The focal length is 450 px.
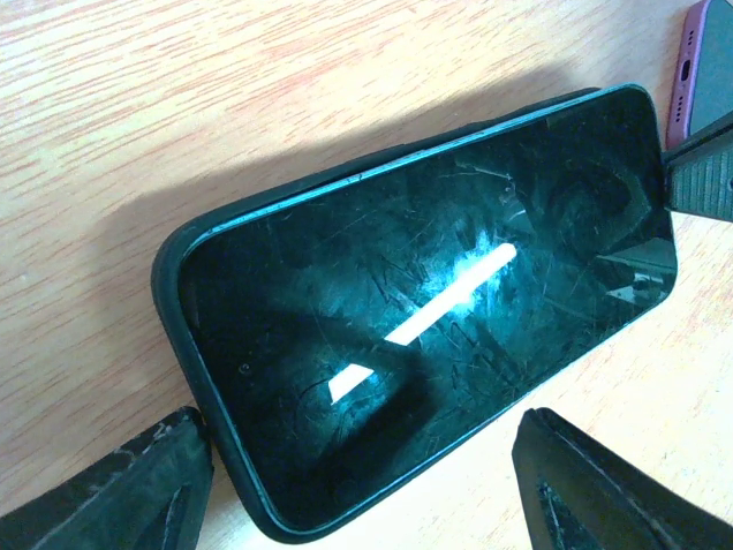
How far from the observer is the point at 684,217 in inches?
7.32

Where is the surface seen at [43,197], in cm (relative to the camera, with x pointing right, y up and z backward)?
(-6.3, 1.5, -8.6)

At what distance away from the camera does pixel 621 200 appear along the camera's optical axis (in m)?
0.14

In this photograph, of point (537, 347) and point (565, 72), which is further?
point (565, 72)

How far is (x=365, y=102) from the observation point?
119 millimetres

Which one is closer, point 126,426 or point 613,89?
point 126,426

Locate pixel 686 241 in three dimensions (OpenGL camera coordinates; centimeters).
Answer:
(13.3, 1.4, -18.7)

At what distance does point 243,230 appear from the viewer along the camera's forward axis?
3.58 inches

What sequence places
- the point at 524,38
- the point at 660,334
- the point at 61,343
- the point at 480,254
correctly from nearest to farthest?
the point at 61,343 → the point at 480,254 → the point at 524,38 → the point at 660,334

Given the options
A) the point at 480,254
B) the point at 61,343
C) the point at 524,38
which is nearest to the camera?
the point at 61,343

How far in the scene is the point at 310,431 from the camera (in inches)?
3.91

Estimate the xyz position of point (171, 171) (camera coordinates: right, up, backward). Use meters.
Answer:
(-0.042, 0.022, -0.097)

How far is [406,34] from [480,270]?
6.9 cm

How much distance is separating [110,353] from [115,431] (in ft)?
0.05

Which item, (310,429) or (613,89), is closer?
(310,429)

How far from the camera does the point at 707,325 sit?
0.20 metres

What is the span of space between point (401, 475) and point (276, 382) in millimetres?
41

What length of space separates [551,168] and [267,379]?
0.304 ft

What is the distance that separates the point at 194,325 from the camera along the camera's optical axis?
0.288 feet

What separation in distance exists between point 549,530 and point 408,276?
57 millimetres

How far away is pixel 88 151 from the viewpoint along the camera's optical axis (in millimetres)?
89

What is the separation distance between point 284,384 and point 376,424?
2.5cm

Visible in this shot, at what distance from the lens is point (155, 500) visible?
2.78 inches
